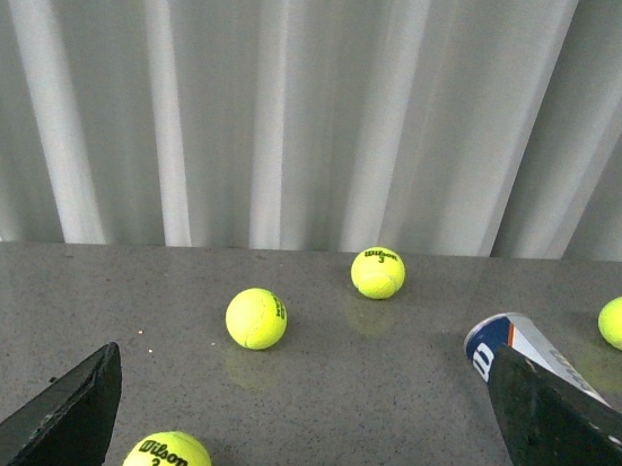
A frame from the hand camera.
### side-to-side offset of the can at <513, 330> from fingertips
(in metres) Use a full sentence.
I need to move sideways to line up with the can at <513, 330>, and the move is 0.23 metres right.

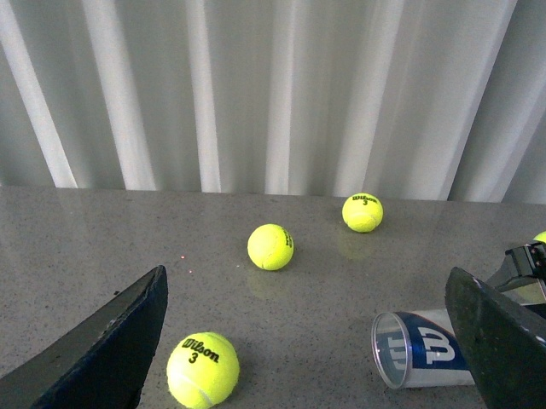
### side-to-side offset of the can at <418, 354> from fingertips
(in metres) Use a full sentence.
I need to move sideways to line up with the can at <418, 354>, and the move is 0.12 metres right.

